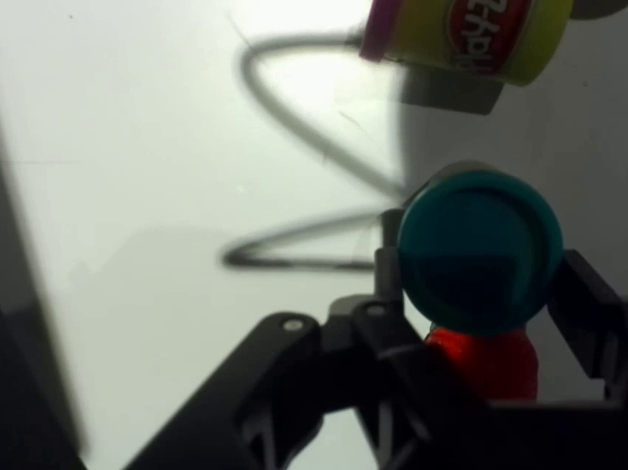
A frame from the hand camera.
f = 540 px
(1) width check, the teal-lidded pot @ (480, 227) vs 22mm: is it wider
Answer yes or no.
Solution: yes
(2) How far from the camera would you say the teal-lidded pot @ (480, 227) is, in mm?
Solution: Around 161mm.
